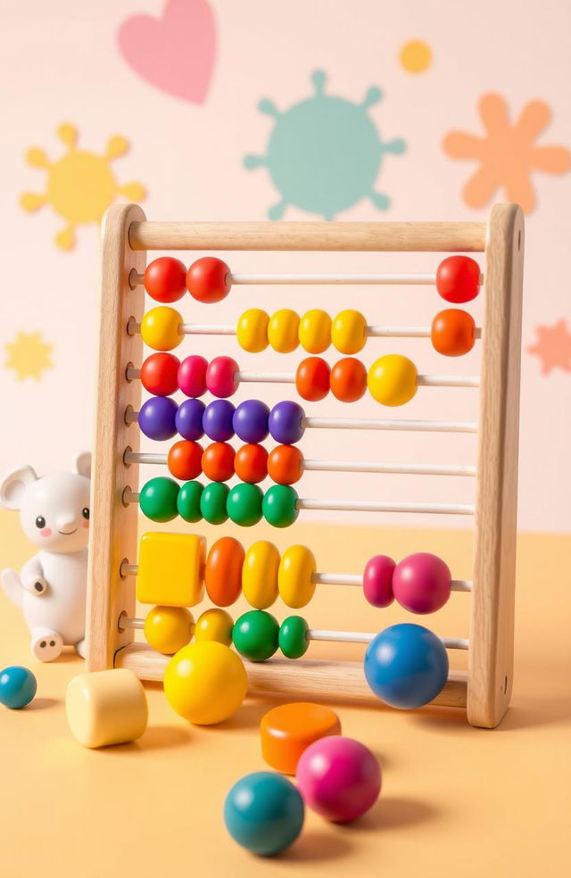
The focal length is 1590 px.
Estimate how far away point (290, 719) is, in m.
0.709
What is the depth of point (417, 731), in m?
0.754
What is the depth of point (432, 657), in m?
0.732
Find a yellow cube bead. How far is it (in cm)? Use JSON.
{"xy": [171, 569], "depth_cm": 80.4}
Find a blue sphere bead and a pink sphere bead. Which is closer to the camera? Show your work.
Blue sphere bead: pixel (406, 666), depth ≈ 72.8 cm
Pink sphere bead: pixel (338, 778), depth ≈ 64.2 cm
Comparison: 64.2 < 72.8
Closer: pink sphere bead
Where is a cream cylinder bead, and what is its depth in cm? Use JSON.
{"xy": [106, 708], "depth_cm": 71.5}
